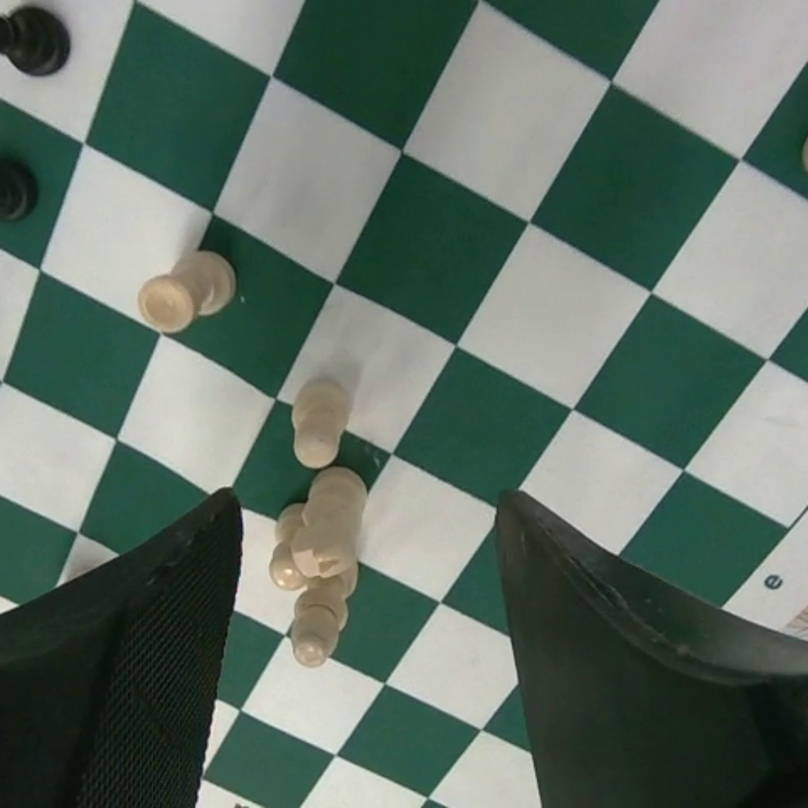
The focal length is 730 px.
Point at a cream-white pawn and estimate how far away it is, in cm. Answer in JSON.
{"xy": [186, 295], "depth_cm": 16.7}
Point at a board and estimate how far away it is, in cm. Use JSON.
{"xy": [667, 335], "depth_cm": 19.1}
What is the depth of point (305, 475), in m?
0.21
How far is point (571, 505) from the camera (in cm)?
21.1
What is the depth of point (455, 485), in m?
0.21
